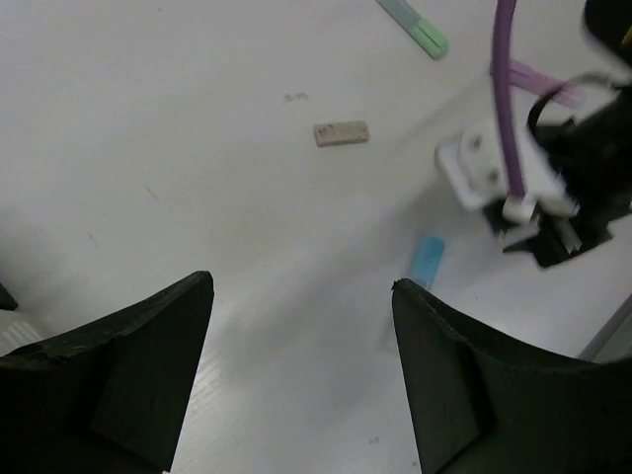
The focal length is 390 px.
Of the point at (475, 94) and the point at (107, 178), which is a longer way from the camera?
The point at (475, 94)
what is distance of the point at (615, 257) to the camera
Approximately 417 millimetres
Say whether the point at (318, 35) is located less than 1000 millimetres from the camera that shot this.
Yes
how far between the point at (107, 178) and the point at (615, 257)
Approximately 527 millimetres
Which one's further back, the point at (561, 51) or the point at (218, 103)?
The point at (561, 51)
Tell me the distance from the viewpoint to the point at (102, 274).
Approximately 331 millimetres
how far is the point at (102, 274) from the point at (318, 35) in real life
Approximately 333 millimetres
